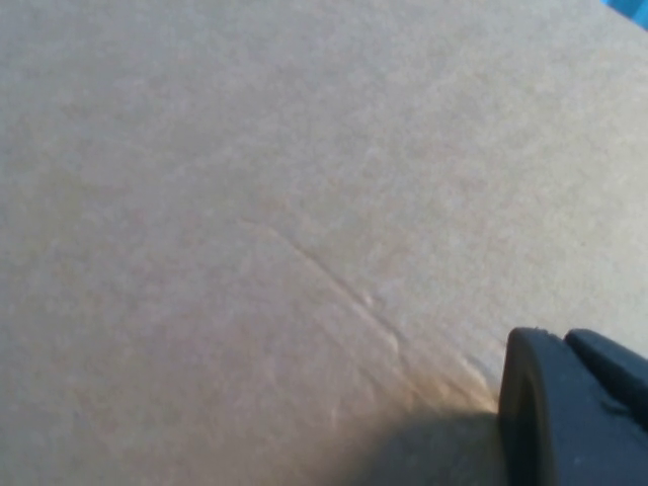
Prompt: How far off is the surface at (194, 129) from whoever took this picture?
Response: 16.2 cm

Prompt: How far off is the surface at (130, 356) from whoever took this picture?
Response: 12.5 cm

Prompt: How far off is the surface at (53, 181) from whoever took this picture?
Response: 14.5 cm

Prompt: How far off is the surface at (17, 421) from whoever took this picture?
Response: 11.4 cm

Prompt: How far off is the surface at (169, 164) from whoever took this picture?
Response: 15.4 cm

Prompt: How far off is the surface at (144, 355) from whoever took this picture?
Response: 12.6 cm

